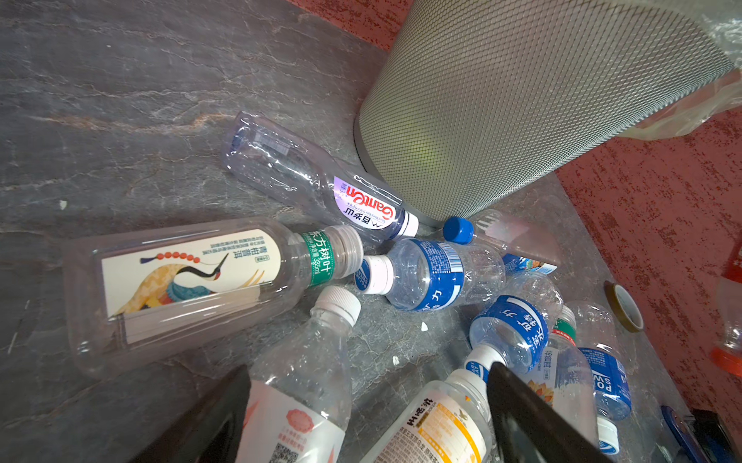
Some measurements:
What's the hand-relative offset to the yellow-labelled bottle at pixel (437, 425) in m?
right 0.048 m, then down 0.100 m, then forward 0.039 m
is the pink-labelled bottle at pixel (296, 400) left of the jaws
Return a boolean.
true
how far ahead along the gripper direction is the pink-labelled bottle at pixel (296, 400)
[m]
0.019 m
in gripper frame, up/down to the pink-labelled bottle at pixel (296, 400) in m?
down 0.041 m
